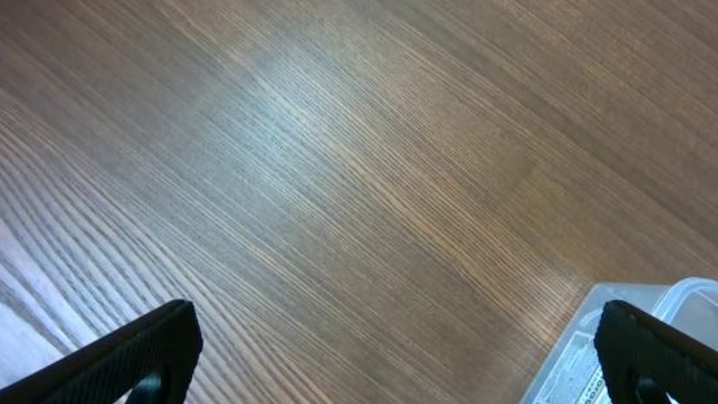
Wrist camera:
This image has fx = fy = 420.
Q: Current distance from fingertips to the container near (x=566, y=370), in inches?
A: 8.7
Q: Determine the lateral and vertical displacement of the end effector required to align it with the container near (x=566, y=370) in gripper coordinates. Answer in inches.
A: 4.1 right, 6.2 down
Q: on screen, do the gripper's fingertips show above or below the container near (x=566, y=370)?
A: above
